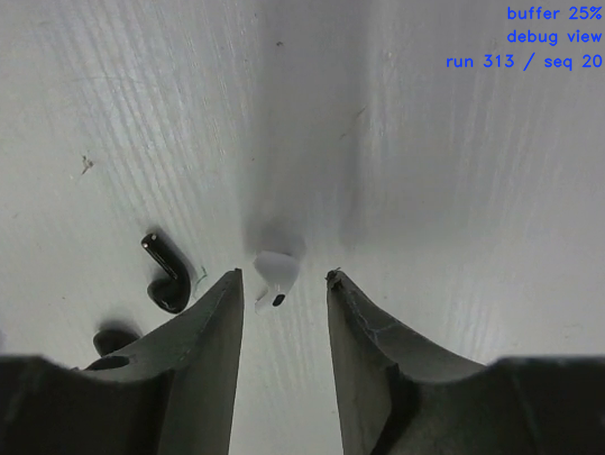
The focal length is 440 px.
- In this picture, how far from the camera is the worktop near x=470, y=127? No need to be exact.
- about 135 mm
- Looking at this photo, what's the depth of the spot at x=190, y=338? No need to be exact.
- about 87 mm
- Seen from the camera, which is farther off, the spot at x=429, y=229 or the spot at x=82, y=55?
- the spot at x=429, y=229
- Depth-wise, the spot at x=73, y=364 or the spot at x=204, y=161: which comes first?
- the spot at x=204, y=161
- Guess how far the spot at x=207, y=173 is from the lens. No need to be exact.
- about 140 mm
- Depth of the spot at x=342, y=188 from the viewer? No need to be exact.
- about 146 mm
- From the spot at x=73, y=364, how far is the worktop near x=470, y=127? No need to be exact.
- about 189 mm
